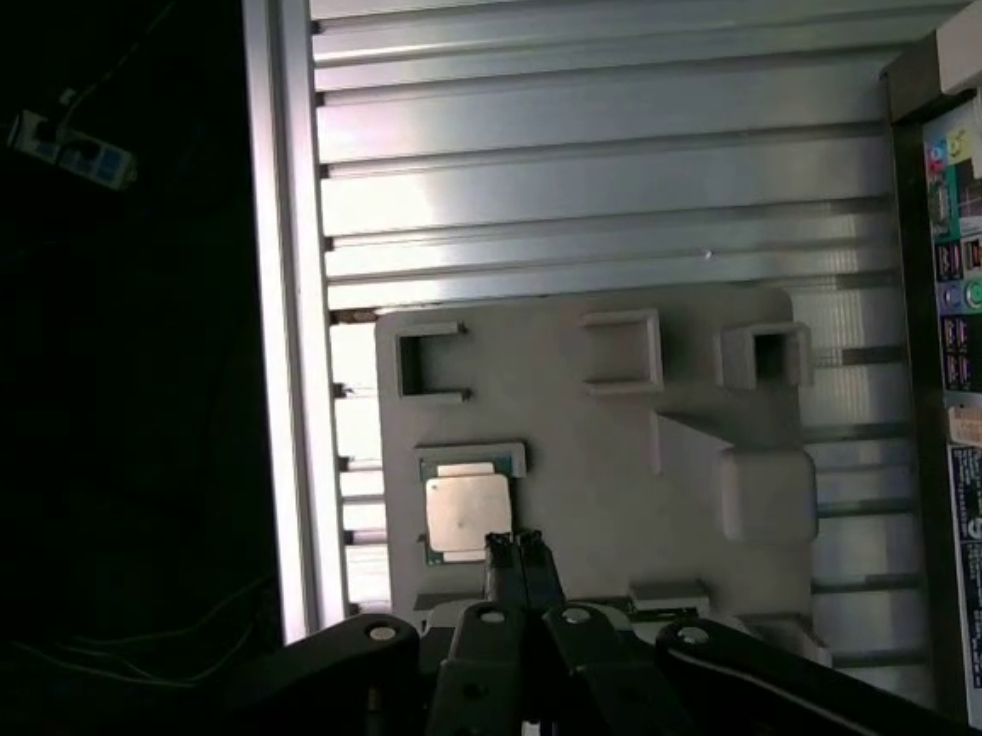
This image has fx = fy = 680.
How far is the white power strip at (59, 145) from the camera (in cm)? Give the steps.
Physical span ≈ 24.7 cm
Endpoints: (14, 127), (135, 177)
Apparent span = √((135 − 14)² + (177 − 127)²) = 131 px
Depth = focal length × physical span / apparent span = 680 × 24.7 / 131 = 128.2 cm
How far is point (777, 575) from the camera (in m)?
0.345
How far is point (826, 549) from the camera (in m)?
0.349
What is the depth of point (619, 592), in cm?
34.9
